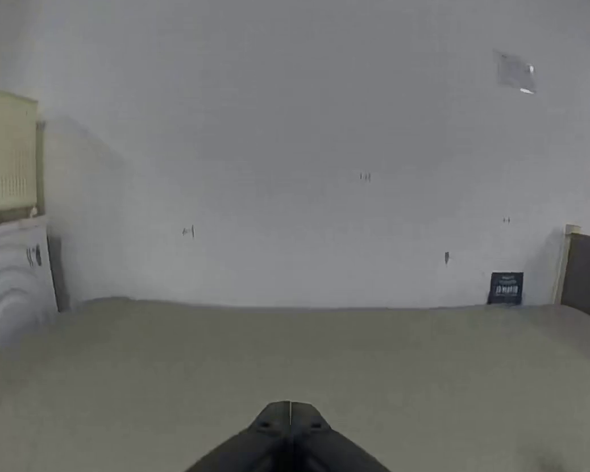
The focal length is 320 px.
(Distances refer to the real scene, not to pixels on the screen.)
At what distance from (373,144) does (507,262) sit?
2.429 ft

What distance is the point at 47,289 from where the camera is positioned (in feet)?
3.36

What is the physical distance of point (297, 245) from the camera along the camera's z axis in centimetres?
115.9

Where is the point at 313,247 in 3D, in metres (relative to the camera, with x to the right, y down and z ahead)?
(0.066, 0.041, 1.158)

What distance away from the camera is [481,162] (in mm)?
1110

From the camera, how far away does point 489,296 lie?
3.846ft

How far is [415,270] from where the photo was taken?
3.821 ft

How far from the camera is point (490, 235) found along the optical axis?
1.15 metres

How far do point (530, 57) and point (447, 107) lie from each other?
552 millimetres

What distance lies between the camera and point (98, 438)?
16.05 inches

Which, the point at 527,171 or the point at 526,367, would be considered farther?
the point at 527,171

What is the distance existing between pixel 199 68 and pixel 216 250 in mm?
691

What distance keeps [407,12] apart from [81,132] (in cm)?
138.2

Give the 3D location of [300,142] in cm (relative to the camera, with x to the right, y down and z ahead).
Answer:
(2.1, -33.1, 111.2)

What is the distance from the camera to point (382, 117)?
1.10 meters

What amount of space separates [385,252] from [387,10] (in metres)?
0.95

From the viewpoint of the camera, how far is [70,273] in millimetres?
1185

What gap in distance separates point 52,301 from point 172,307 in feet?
1.77

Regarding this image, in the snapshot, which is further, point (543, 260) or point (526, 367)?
point (543, 260)

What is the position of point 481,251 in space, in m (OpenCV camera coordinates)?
(0.744, 0.045, 1.154)
